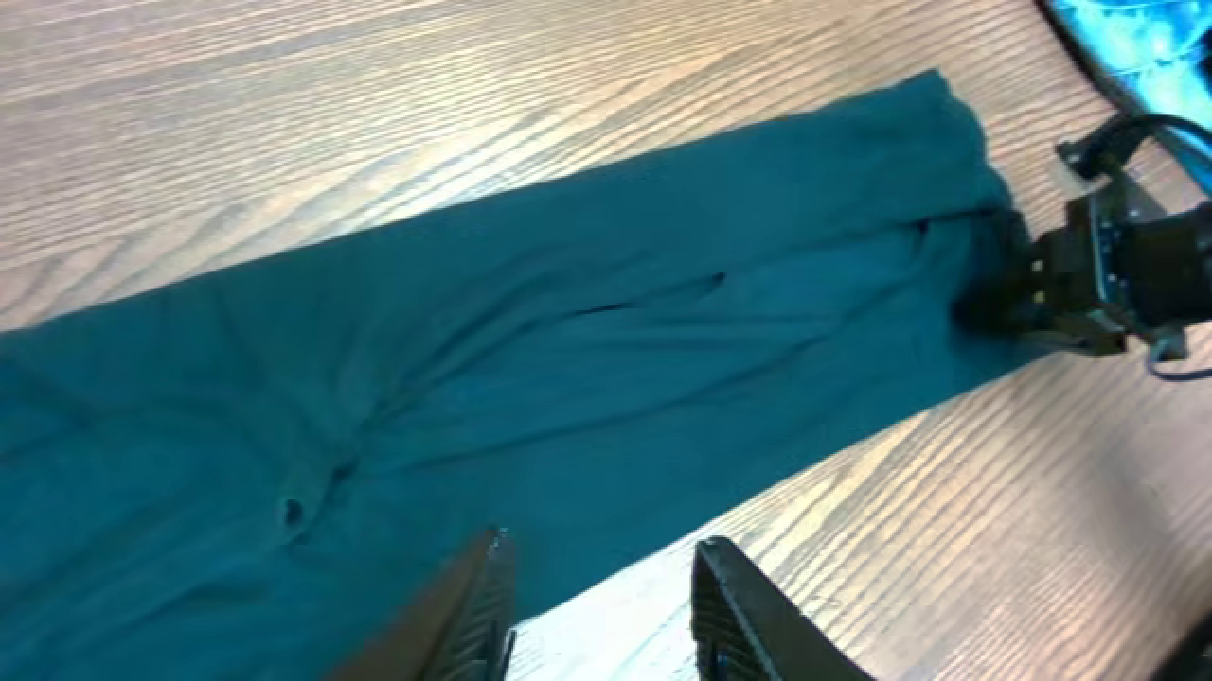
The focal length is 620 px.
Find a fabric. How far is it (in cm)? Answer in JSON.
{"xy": [553, 362], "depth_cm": 33.7}
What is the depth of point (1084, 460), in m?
0.415
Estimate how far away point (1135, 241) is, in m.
0.323
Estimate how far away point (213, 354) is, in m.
0.294
